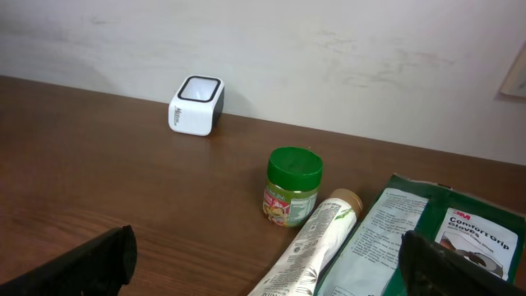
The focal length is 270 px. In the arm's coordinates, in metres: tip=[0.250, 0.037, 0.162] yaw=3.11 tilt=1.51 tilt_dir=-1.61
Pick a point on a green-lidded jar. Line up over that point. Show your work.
Green-lidded jar: pixel (294, 168)
Where the gripper would land: below the picture
Gap right in the picture ≈ 0.046 m
Gap up in the picture ≈ 0.193 m
Picture right, in the arm's axes = (cos(yaw), sin(yaw)) = (cos(3.11), sin(3.11)) = (-1.000, 0.032)
Picture up, in the arm's axes = (-sin(yaw), cos(yaw)) = (-0.032, -1.000)
Move = gap right * picture right + gap up * picture up = 0.046 * (-1.000, 0.032) + 0.193 * (-0.032, -1.000) = (-0.052, -0.192) m
Target = tip + move = (0.250, 0.037) + (-0.052, -0.192) = (0.198, -0.155) m
Distance to move = sqrt((-0.052)^2 + (-0.192)^2) = 0.199 m
Lined up to begin with (within 0.02 m)? 0.199 >= 0.02, so no
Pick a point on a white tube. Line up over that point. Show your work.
White tube: pixel (291, 279)
Where the gripper would land: below the picture
Gap right in the picture ≈ 0.038 m
Gap up in the picture ≈ 0.086 m
Picture right, in the arm's axes = (cos(yaw), sin(yaw)) = (cos(3.11), sin(3.11)) = (-1.000, 0.032)
Picture up, in the arm's axes = (-sin(yaw), cos(yaw)) = (-0.032, -1.000)
Move = gap right * picture right + gap up * picture up = 0.038 * (-1.000, 0.032) + 0.086 * (-0.032, -1.000) = (-0.041, -0.085) m
Target = tip + move = (0.250, 0.037) + (-0.041, -0.085) = (0.209, -0.048) m
Distance to move = sqrt((-0.041)^2 + (-0.085)^2) = 0.094 m
Lined up to begin with (within 0.02 m)? 0.094 >= 0.02, so no
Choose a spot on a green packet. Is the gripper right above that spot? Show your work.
Green packet: pixel (475, 228)
Where the gripper would land: below the picture
Gap right in the picture ≈ 0.229 m
Gap up in the picture ≈ 0.133 m
Picture right, in the arm's axes = (cos(yaw), sin(yaw)) = (cos(3.11), sin(3.11)) = (-1.000, 0.032)
Picture up, in the arm's axes = (-sin(yaw), cos(yaw)) = (-0.032, -1.000)
Move = gap right * picture right + gap up * picture up = 0.229 * (-1.000, 0.032) + 0.133 * (-0.032, -1.000) = (-0.233, -0.126) m
Target = tip + move = (0.250, 0.037) + (-0.233, -0.126) = (0.017, -0.089) m
Distance to move = sqrt((-0.233)^2 + (-0.126)^2) = 0.265 m
Lined up (within 0.02 m)? 0.265 >= 0.02, so no
